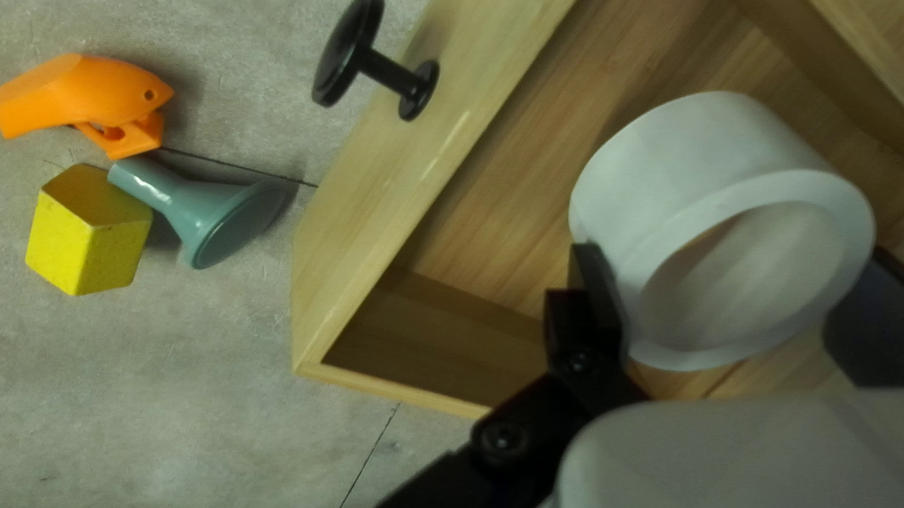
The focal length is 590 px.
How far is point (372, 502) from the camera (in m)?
0.494
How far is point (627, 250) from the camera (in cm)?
13.8
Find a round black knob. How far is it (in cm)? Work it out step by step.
Pixel: (349, 51)
Opposite edges: (329, 38), (433, 90)
Span in pixels = √((433 − 329)² + (90 − 38)²) = 116 px
Real span ≈ 2.7 cm
Depth = focal length × real span / span in pixels = 590 × 2.7 / 116 = 13.7 cm
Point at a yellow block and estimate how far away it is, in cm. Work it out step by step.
Pixel: (79, 236)
Opposite edges: (67, 293), (107, 173)
Span in pixels = √((107 − 67)² + (293 − 173)²) = 126 px
Real span ≈ 5.4 cm
Depth = focal length × real span / span in pixels = 590 × 5.4 / 126 = 25.3 cm
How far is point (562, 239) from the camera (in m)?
0.239
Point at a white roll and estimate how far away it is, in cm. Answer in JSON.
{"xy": [674, 199], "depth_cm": 13.3}
